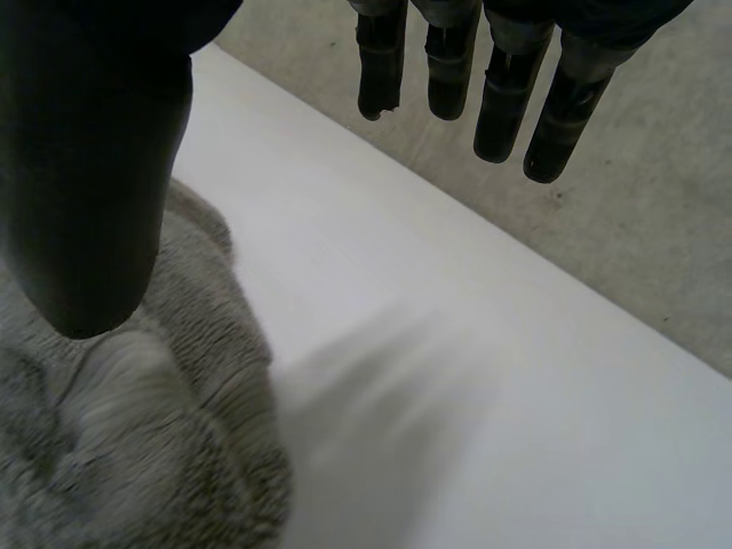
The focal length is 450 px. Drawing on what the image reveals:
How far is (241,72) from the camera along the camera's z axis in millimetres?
742

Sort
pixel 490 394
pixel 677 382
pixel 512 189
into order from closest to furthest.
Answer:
pixel 490 394
pixel 677 382
pixel 512 189

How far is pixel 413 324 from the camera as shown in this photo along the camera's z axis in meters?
0.380

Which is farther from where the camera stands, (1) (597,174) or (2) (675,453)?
(1) (597,174)

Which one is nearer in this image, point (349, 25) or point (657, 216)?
point (657, 216)

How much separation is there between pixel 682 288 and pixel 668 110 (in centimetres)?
20.4

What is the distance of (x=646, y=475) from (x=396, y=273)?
0.258 meters

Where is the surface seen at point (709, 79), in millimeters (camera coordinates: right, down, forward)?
(361, -199, 464)

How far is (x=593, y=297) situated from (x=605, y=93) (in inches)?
9.47

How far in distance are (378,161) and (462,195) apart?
0.131m

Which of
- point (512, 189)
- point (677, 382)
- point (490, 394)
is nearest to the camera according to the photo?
point (490, 394)

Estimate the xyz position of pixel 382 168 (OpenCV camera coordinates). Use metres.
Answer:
(0.028, -0.138, 0.611)

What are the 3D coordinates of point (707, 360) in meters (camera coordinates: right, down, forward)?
(0.406, 0.106, 0.525)

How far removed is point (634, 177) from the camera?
52.3 cm

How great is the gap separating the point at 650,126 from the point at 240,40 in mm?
678

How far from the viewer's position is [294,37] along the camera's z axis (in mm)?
745

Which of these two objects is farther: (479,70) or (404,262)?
(479,70)

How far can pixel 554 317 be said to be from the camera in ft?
1.543

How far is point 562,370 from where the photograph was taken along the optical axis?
0.407m

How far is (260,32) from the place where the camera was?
783 millimetres

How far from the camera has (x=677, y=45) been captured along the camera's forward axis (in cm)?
47.1

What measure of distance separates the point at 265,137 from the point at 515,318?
1.152ft

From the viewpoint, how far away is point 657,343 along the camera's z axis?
51.4cm
